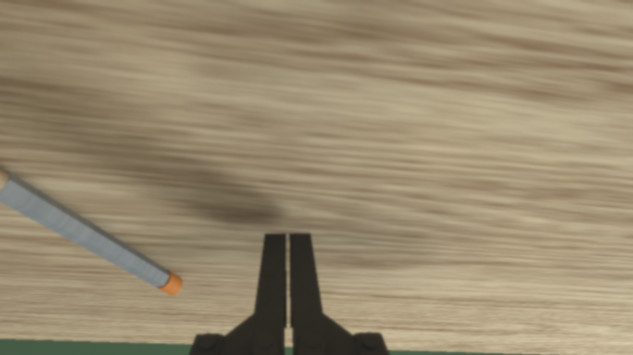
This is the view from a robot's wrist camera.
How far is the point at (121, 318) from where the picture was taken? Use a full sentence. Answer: As far as I can tell, the point at (121, 318) is 23.4 cm from the camera.
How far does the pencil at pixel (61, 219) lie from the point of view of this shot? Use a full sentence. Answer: From where the picture was taken, the pencil at pixel (61, 219) is about 13.4 cm away.
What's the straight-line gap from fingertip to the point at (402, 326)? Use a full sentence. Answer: The point at (402, 326) is located 13.8 cm from the end effector's fingertips.
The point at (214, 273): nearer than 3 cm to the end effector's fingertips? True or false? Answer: false
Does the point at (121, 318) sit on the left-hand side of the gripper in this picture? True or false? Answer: true
